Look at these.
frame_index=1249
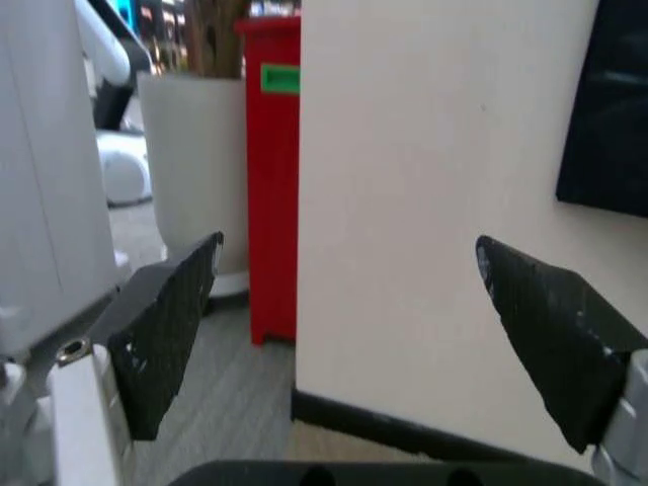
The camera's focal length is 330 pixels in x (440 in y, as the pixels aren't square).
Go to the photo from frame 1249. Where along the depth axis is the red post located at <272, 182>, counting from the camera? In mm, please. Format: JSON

{"result_mm": 723}

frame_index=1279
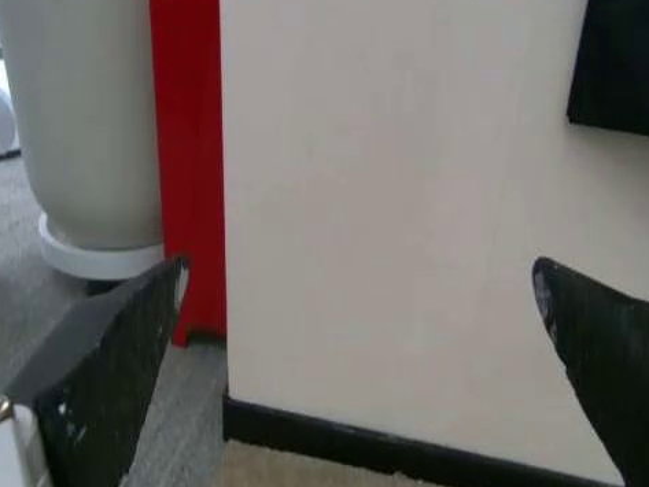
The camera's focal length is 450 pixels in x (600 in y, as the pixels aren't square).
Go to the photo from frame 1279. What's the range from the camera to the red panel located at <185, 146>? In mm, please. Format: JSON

{"result_mm": 709}

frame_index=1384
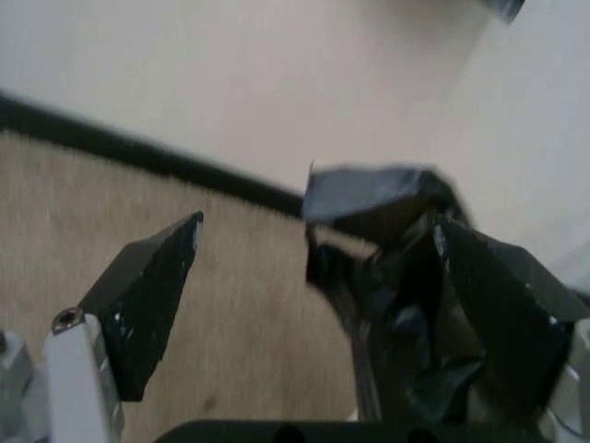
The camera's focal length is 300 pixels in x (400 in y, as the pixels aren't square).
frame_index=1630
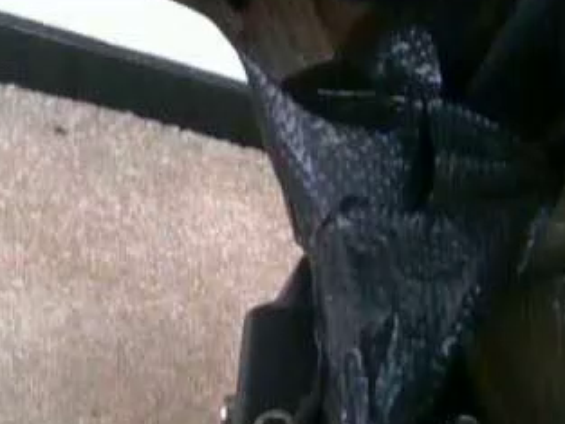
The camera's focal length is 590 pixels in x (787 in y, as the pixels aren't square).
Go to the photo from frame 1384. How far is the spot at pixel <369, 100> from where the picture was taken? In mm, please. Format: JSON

{"result_mm": 521}

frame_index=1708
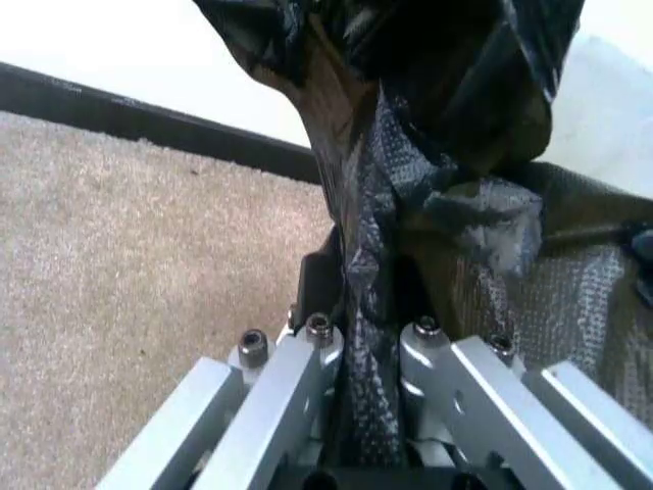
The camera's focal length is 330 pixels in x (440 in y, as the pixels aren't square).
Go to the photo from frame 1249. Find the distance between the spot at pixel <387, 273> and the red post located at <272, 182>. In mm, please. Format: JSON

{"result_mm": 304}

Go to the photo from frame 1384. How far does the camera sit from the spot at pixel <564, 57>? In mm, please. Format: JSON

{"result_mm": 501}

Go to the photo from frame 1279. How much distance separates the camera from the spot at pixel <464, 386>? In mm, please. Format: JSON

{"result_mm": 595}

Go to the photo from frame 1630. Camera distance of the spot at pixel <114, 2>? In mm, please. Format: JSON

{"result_mm": 480}

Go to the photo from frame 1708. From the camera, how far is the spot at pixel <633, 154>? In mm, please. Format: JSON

{"result_mm": 614}

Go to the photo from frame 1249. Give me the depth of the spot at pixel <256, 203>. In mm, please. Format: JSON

{"result_mm": 744}

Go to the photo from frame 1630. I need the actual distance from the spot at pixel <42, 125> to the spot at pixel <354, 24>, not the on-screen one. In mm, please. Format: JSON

{"result_mm": 438}

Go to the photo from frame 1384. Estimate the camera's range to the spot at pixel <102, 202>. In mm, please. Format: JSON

{"result_mm": 519}

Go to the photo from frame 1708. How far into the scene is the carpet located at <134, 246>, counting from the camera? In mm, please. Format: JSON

{"result_mm": 410}

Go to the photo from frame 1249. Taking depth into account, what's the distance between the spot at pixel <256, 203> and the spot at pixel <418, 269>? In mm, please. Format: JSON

{"result_mm": 379}

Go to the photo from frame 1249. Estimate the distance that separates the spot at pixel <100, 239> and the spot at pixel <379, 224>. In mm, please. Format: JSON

{"result_mm": 764}

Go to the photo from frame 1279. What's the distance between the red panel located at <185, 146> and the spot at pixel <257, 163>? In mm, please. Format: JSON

{"result_mm": 204}

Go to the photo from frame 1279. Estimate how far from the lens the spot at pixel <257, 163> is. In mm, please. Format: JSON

{"result_mm": 562}

